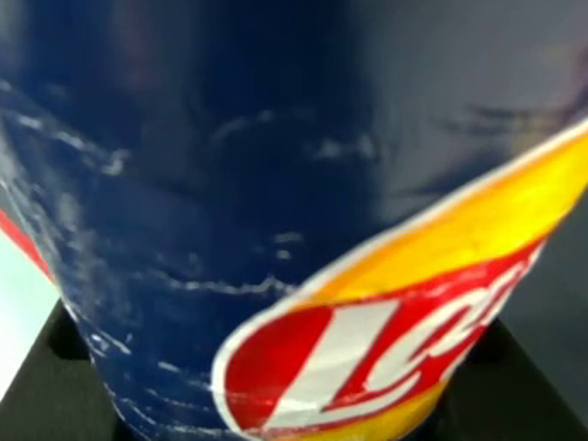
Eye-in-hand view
point [419, 385] depth (cm) ... 7
measured depth of point [546, 277] (cm) ... 26
nearer to lens (point [381, 393] / point [496, 378]) ... point [381, 393]
farthest of point [14, 309] and point [547, 412] ... point [14, 309]
camera-to-point [31, 268] distance (cm) ... 124
point [14, 309] / point [381, 393] distance (cm) ... 132
